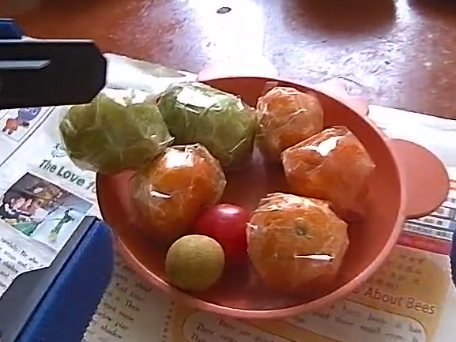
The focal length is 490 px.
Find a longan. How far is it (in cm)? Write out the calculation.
Location: (194, 263)
Opposite edges: (165, 256), (223, 271)
Size in pixels = √((223 − 165)² + (271 − 256)²) = 60 px
Physical size ≈ 2.4 cm
Distance from the camera = focal length × physical size / size in pixels = 490 × 2.4 / 60 = 19.6 cm
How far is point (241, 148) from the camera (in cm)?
23.9
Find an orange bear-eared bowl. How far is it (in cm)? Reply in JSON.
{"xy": [423, 179], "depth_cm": 21.5}
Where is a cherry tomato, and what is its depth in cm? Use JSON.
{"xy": [224, 226], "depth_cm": 20.1}
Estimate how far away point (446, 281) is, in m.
0.198
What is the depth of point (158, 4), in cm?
41.8
